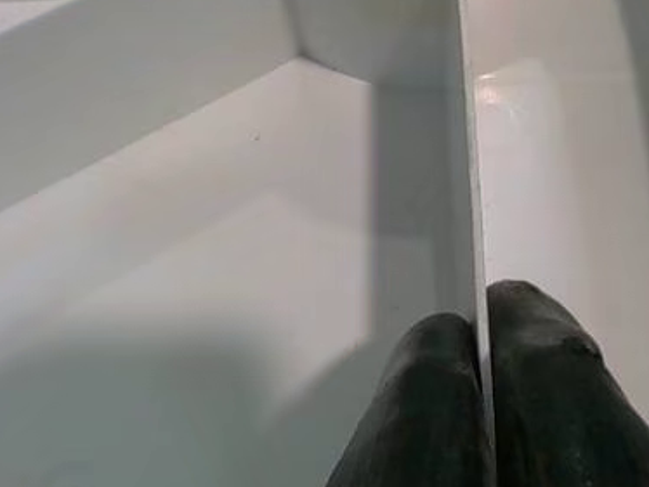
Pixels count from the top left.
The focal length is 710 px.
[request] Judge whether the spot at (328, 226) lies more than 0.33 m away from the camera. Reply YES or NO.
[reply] NO
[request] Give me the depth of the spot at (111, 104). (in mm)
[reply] 152
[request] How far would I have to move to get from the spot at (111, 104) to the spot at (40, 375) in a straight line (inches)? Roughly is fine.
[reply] 2
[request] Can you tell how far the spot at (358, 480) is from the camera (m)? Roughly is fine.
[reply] 0.07
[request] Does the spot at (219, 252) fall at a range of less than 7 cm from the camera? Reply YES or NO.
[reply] NO
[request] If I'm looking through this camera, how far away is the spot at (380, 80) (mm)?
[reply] 157
